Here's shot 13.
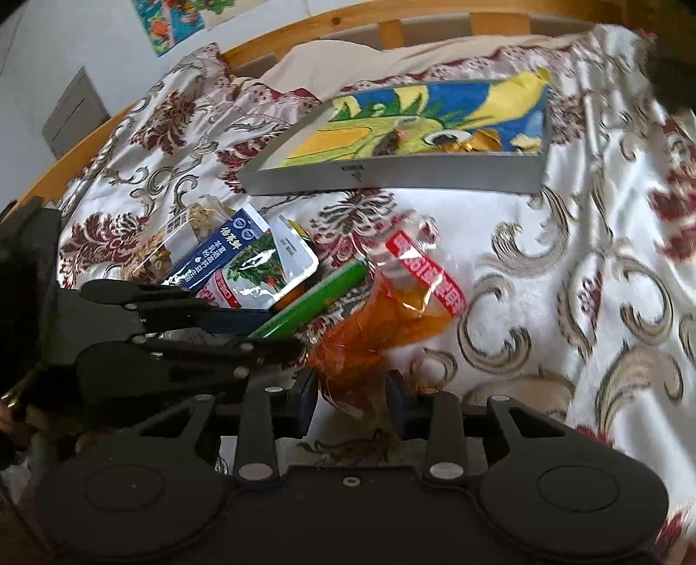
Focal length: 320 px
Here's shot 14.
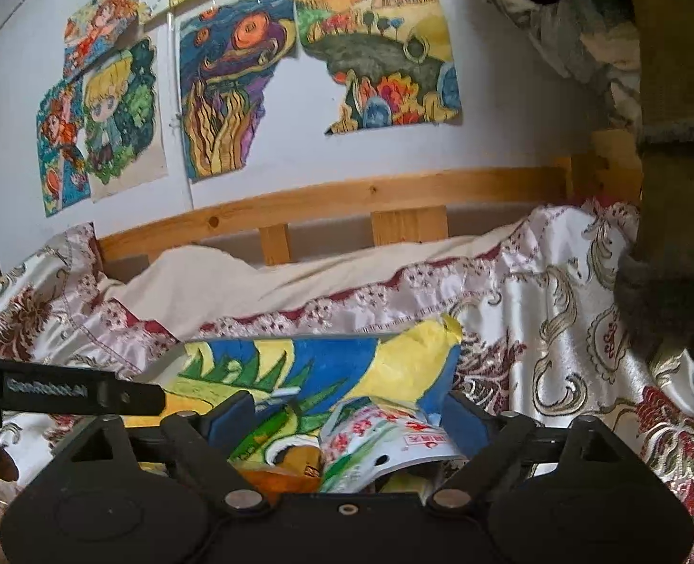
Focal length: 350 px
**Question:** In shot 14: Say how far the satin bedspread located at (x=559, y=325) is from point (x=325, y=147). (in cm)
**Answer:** 47.8 cm

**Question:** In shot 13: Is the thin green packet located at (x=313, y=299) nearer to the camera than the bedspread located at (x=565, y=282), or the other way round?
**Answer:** the bedspread

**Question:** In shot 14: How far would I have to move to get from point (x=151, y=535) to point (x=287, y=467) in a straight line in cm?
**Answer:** 21.7 cm

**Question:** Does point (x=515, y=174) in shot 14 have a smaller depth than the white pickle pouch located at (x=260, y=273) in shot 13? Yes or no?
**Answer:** no

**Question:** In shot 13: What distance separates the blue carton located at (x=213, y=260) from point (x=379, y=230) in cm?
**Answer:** 15.9 cm

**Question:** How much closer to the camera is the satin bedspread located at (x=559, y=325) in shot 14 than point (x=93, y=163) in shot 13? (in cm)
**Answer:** 18.1 cm

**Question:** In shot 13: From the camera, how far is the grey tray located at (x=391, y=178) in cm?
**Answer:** 27.1 cm

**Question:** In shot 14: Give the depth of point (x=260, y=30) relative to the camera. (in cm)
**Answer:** 54.0 cm

